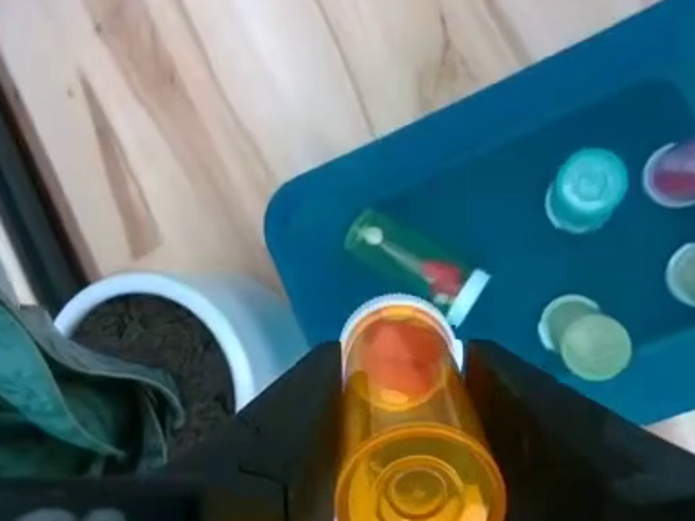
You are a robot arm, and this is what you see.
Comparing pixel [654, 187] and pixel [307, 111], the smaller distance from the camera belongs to pixel [654, 187].
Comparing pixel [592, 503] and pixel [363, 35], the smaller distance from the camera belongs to pixel [592, 503].
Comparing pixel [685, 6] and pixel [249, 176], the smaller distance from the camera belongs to pixel [685, 6].
